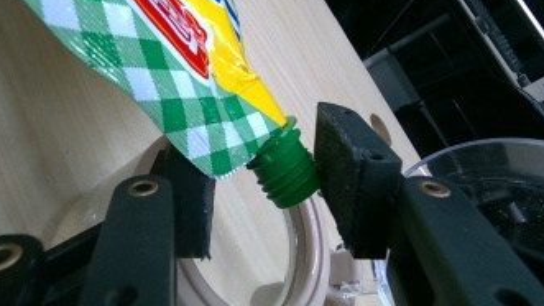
Input: Depth to the green screw cap, please. (Unit: inches) Roughly is fine.
Output: 4 in
